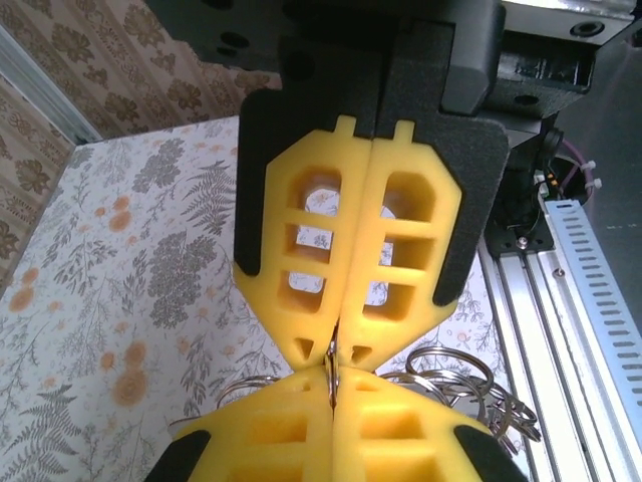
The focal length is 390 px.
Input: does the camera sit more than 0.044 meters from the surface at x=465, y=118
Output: Yep
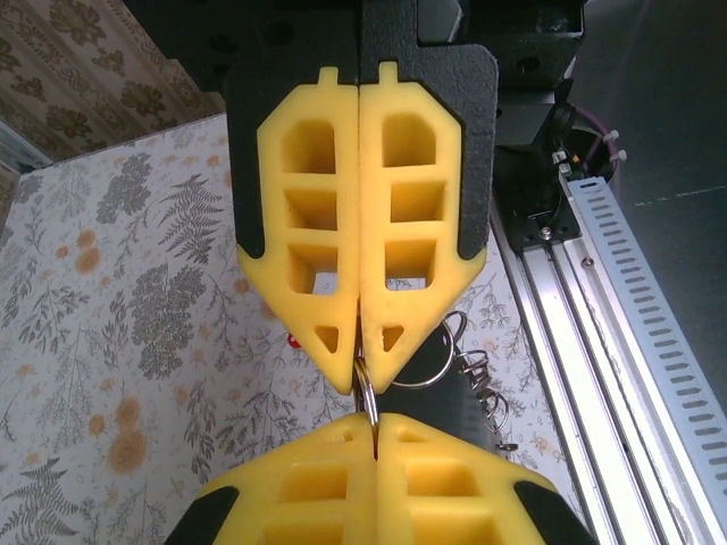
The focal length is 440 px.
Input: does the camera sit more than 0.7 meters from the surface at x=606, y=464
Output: Nope
